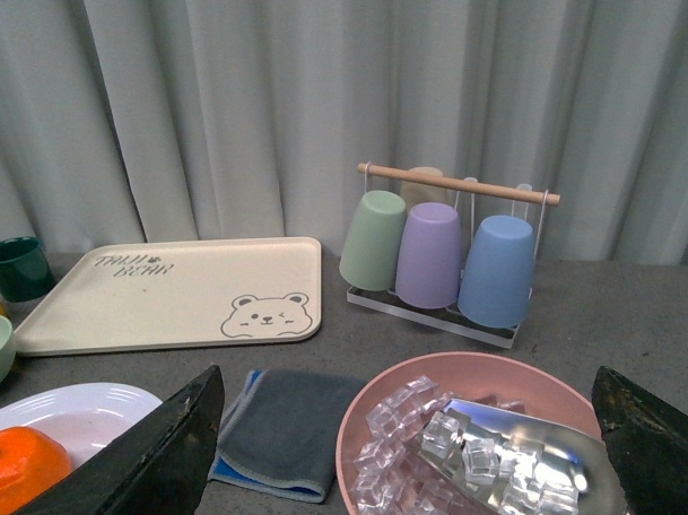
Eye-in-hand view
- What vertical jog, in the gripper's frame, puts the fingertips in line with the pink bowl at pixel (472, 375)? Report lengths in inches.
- 7.9 inches down
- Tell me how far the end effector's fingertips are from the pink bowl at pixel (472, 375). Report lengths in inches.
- ~12.2 inches
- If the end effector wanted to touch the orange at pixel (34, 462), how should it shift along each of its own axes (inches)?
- 10.5 inches to the left, 9.2 inches down and 6.0 inches forward
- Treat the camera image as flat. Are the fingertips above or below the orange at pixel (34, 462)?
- above
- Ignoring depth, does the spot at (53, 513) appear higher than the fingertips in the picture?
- no
